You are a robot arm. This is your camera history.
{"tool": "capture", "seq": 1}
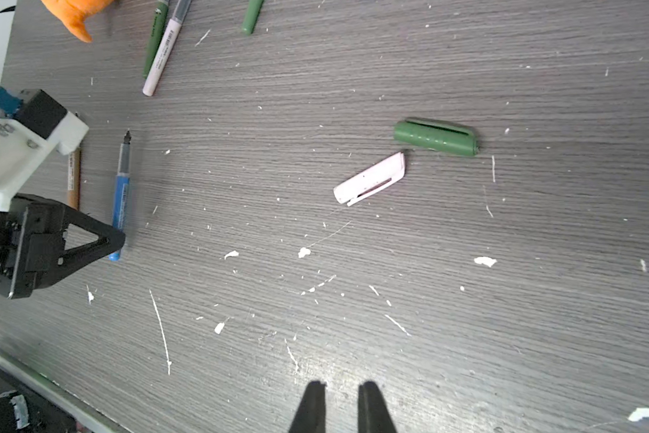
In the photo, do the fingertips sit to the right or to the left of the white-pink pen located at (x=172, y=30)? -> right
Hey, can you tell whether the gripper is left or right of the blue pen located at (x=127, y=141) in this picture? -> right
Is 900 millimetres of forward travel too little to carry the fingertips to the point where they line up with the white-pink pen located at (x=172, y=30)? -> No
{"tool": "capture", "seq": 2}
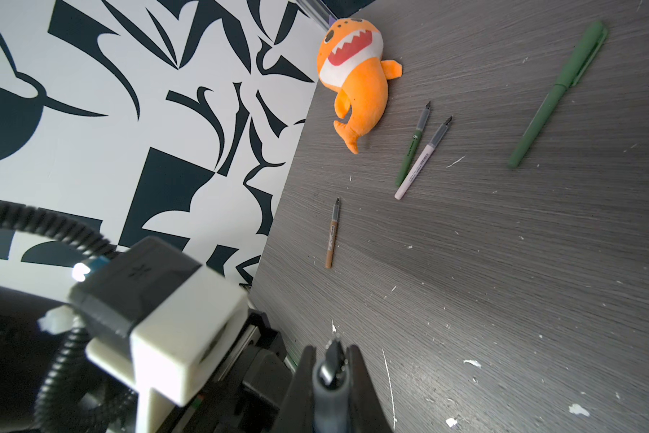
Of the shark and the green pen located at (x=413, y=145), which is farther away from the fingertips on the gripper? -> shark
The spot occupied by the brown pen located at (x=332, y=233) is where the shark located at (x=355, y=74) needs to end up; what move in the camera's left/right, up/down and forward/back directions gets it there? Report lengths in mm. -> left 39, then down 251, then forward 36
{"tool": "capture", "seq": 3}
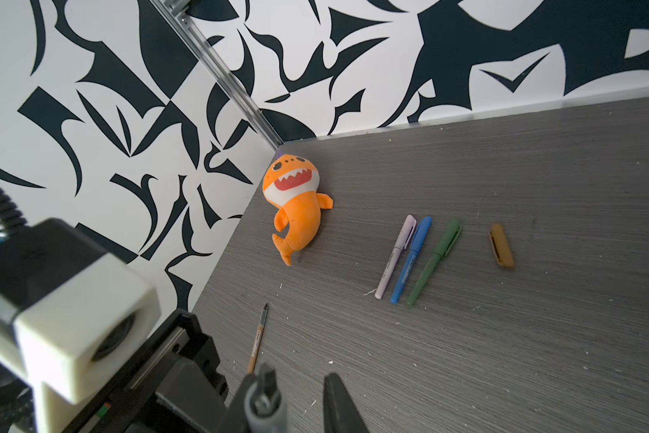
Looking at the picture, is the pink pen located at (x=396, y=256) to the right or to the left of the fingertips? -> right
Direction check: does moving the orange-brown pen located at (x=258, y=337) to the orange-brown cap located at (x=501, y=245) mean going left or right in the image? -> right
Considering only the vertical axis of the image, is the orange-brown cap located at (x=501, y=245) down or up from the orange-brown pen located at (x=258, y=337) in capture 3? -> up
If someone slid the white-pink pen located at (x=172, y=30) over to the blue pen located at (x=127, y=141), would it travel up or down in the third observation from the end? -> down
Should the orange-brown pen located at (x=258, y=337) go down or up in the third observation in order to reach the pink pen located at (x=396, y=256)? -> up
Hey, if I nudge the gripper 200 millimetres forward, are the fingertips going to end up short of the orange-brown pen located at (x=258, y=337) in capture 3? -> Yes
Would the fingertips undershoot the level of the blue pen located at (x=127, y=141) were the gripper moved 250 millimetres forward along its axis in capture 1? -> Yes
